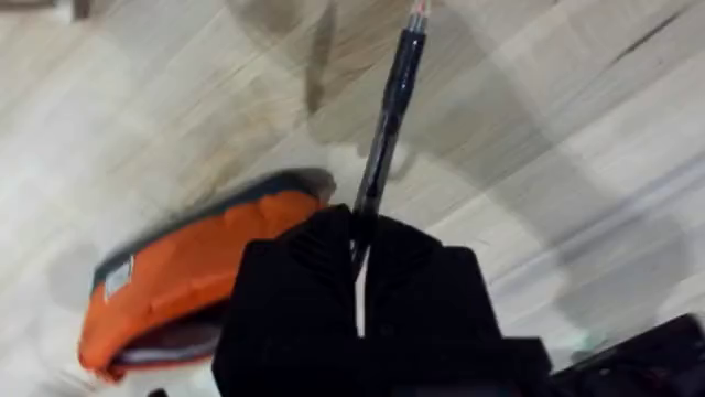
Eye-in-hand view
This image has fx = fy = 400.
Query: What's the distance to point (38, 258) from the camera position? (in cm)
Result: about 35.6 centimeters
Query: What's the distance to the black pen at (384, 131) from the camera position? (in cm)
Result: about 19.1 centimeters
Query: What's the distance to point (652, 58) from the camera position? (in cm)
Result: about 27.9 centimeters
